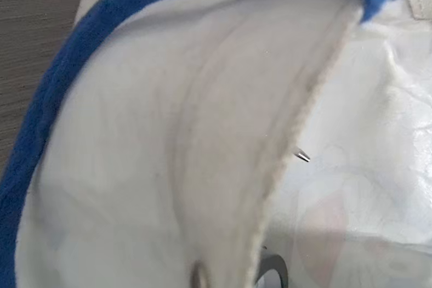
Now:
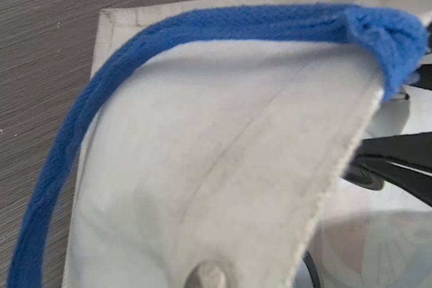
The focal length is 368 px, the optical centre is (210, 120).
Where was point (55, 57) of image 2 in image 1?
[40, 20]
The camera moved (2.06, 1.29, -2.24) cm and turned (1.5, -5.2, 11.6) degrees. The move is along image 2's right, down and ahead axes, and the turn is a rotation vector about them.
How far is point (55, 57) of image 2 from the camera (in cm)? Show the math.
In image 1: (40, 20)
Lens distortion: small, but non-square pixels can throw off triangulation
Depth ≈ 36.5 cm
